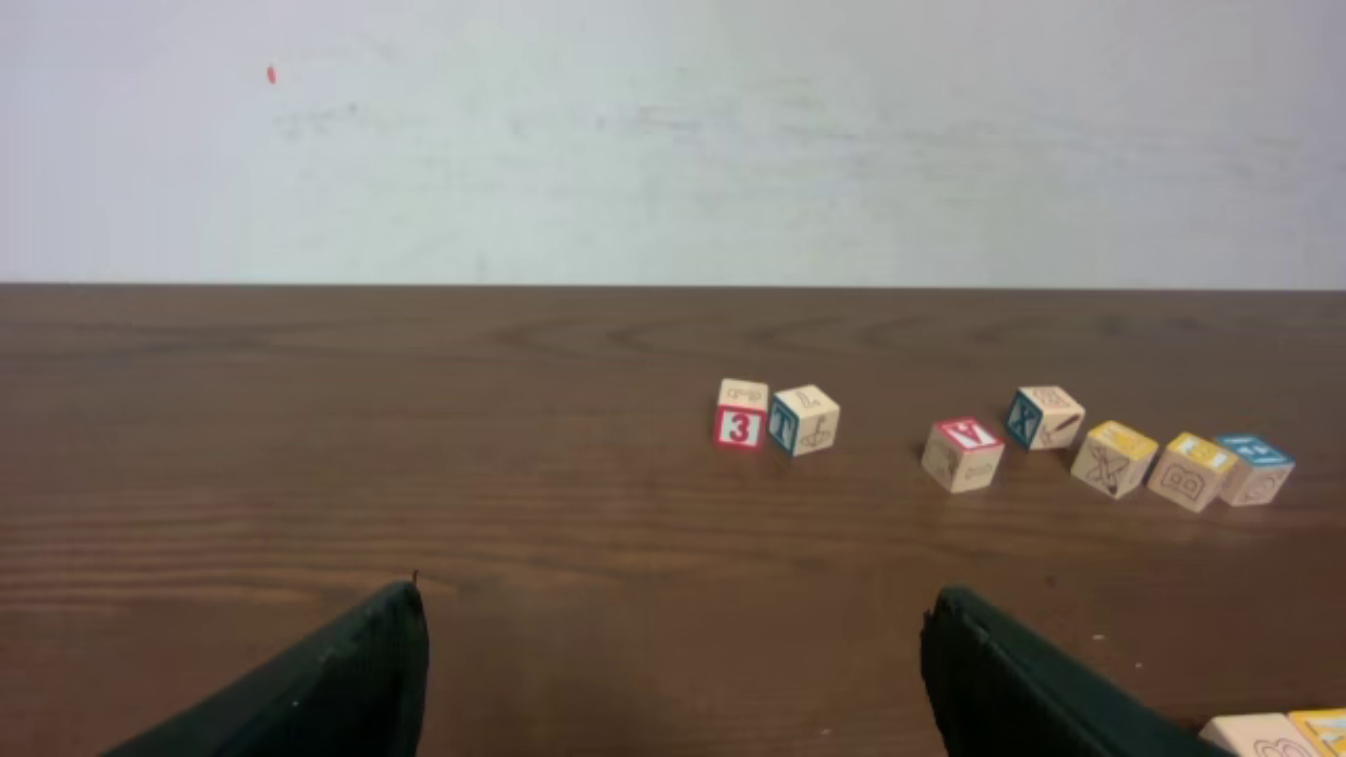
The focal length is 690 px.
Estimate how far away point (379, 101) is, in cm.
51.5
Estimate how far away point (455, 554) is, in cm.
32.8
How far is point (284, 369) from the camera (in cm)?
46.0
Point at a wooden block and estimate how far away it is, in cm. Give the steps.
Position in the image: (1193, 465)
Endpoints: (1175, 500), (1208, 441)
Apparent span = √((1208 − 1175)² + (500 − 441)²) = 68 px
Physical span ≈ 3.9 cm
Distance from the camera = focal length × physical span ÷ apparent span = 690 × 3.9 ÷ 68 = 39.6 cm
